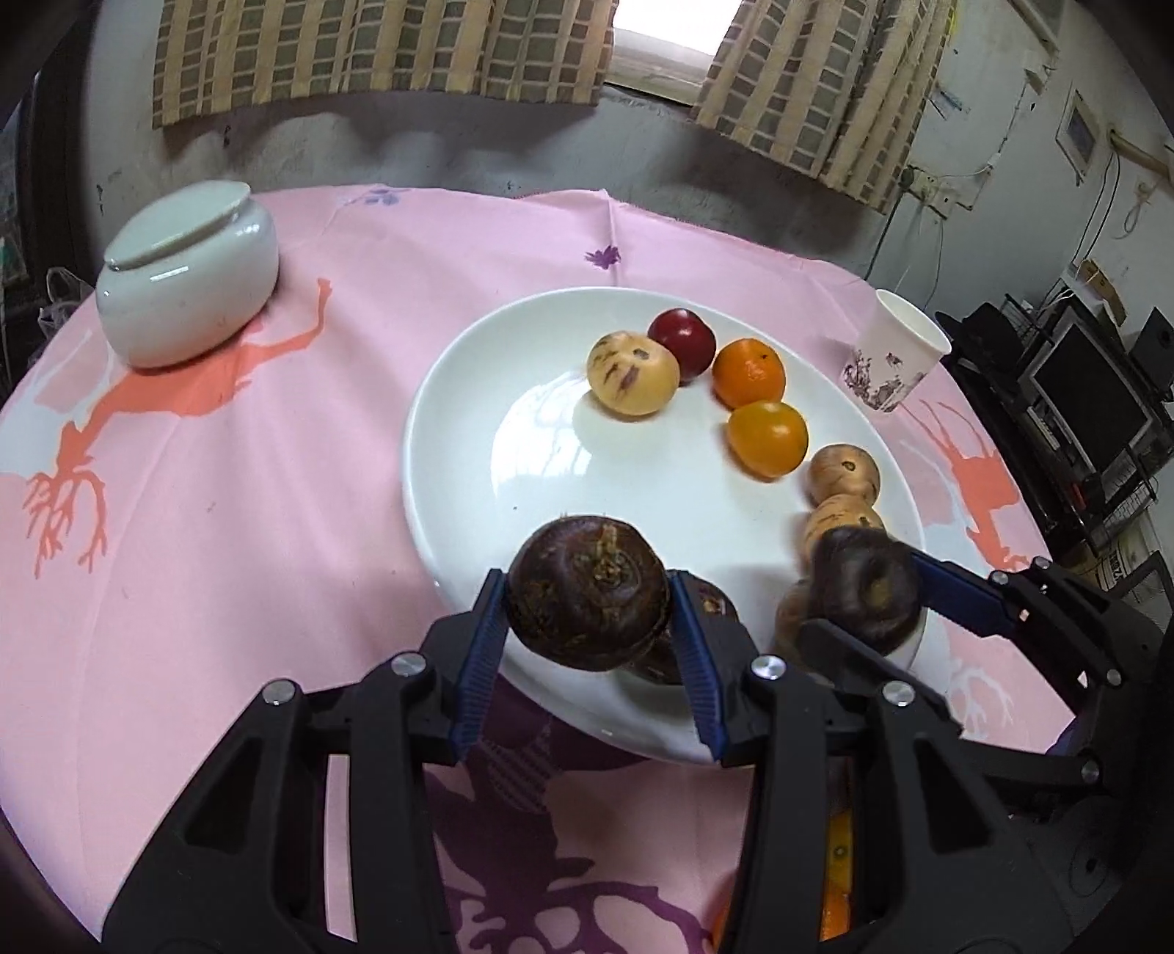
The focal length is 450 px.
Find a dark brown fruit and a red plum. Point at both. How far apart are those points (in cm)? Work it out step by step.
Dark brown fruit: at (587, 591), depth ≈ 10.1 cm
Red plum: at (682, 340), depth ≈ 23.4 cm
Offset in the image plane ≈ 10.9 cm
Depth offset = 23.4 - 10.1 = 13.3 cm
Distance = sqrt(offset in the image plane^2 + depth offset^2) = sqrt(10.9^2 + 13.3^2) = 17.2 cm
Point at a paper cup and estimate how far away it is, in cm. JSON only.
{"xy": [891, 352], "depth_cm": 25.7}
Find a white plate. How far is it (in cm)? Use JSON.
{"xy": [483, 470], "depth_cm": 18.4}
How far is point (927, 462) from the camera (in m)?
0.28
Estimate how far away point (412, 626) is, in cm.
14.2
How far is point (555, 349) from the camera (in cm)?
23.3
